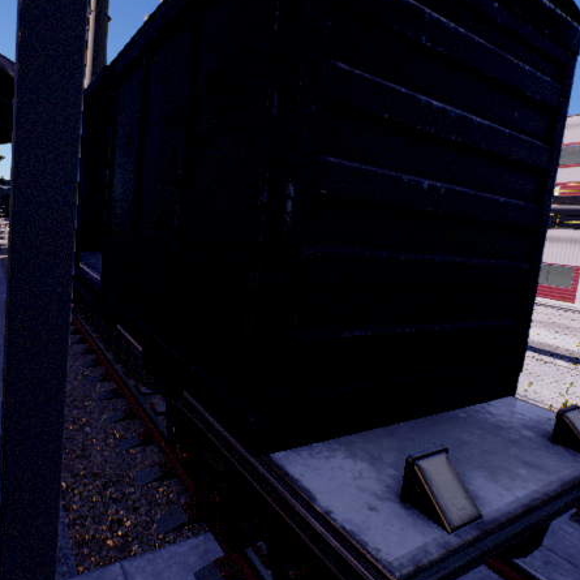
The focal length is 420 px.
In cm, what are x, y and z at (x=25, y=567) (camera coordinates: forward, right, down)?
(134, -89, 92)

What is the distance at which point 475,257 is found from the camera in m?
3.57

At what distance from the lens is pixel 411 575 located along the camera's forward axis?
186 cm

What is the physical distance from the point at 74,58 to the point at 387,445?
2787 mm

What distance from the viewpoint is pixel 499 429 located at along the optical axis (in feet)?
11.4

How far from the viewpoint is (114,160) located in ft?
18.0

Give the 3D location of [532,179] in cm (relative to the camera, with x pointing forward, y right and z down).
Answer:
(389, 210, -99)

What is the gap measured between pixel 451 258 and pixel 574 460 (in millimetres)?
1578

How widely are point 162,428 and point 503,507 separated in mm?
3933

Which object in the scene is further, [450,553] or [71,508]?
[71,508]

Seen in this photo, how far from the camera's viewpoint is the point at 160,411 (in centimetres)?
604

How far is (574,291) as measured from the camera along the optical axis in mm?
30440

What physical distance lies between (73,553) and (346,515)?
9.42 ft

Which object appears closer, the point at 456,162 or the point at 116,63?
the point at 456,162

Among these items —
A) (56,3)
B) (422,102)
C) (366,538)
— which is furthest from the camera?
(422,102)

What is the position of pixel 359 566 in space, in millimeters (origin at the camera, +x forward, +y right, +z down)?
(1973, 291, 1232)

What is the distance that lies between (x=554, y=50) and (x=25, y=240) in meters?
4.34

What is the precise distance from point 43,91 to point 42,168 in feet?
0.72

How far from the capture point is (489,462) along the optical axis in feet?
9.57

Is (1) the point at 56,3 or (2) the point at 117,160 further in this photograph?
(2) the point at 117,160

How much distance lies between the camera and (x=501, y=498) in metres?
2.51

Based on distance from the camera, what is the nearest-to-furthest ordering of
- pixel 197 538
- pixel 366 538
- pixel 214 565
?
pixel 366 538 → pixel 214 565 → pixel 197 538

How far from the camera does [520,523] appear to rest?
97.0 inches
